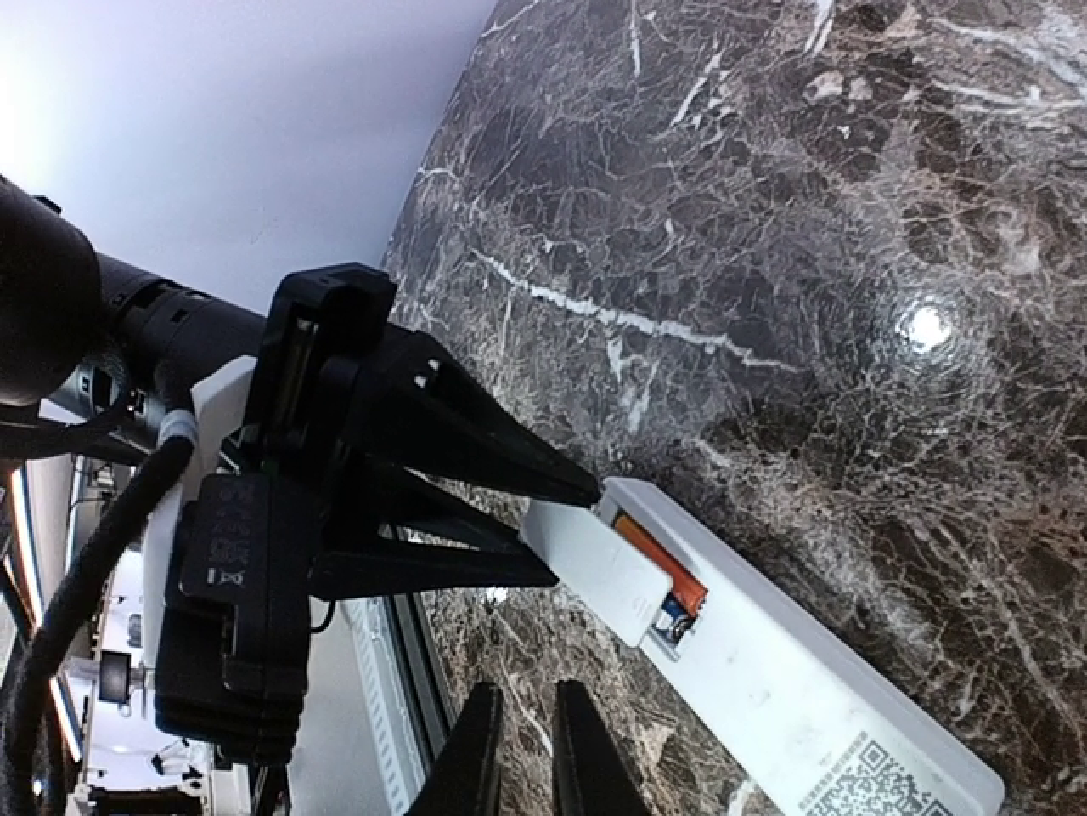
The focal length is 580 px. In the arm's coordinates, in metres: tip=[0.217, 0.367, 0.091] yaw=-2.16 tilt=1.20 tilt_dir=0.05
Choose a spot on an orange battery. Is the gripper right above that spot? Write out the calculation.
Orange battery: pixel (688, 590)
Going straight down, the gripper lands at: (529, 705)
Offset right in the image ≈ -0.018 m (as if seen from straight overhead; perspective puts the point's pixel right of the landing spot)
Offset up in the image ≈ 0.024 m
Image right, in the arm's axes = (cos(yaw), sin(yaw)) = (cos(-2.16), sin(-2.16)) = (-0.556, -0.831)
Image up, in the arm's axes = (-sin(yaw), cos(yaw)) = (0.831, -0.556)
Move = offset right * image right + offset up * image up = -0.018 * (-0.556, -0.831) + 0.024 * (0.831, -0.556) = (0.030, 0.002) m
Target = tip + move = (0.217, 0.367) + (0.030, 0.002) = (0.247, 0.369) m
Distance to move = sqrt(0.030^2 + 0.002^2) = 0.030 m
Lined up (within 0.02 m)? 0.030 >= 0.02, so no
